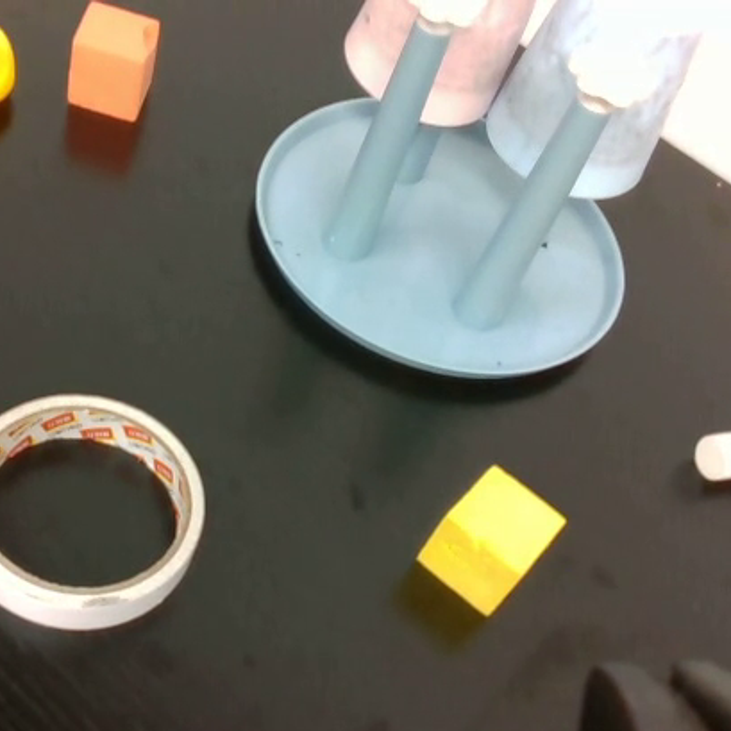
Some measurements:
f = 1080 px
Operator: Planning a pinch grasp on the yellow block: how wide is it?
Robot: 44 millimetres
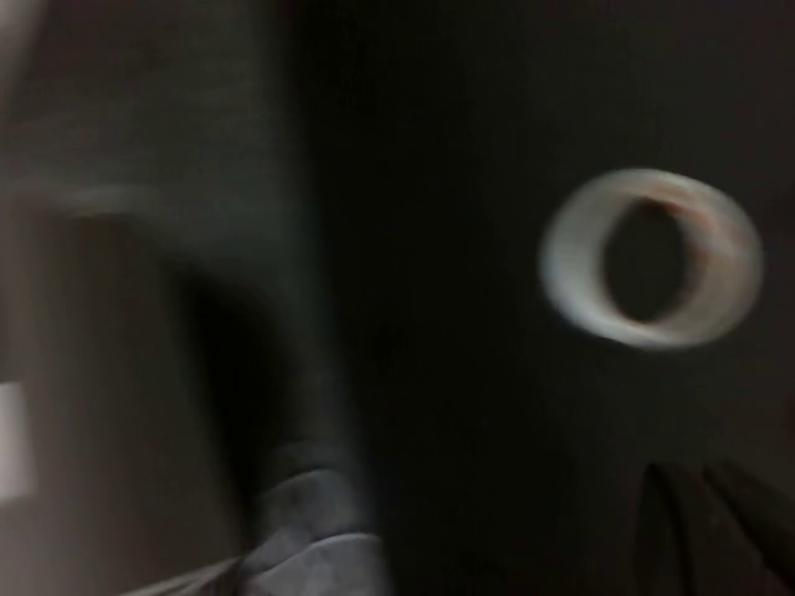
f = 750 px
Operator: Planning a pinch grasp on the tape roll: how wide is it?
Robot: 113 millimetres
